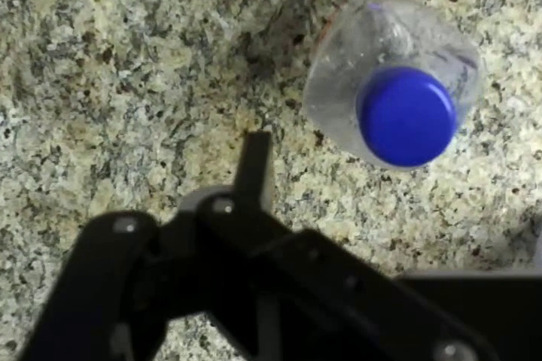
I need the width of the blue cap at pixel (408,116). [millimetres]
Approx. 31 millimetres
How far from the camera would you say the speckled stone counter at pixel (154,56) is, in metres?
Approx. 0.347 metres
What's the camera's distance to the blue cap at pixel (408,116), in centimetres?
Approx. 16.7 centimetres
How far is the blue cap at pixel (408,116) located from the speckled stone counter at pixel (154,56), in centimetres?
Approx. 22.6 centimetres
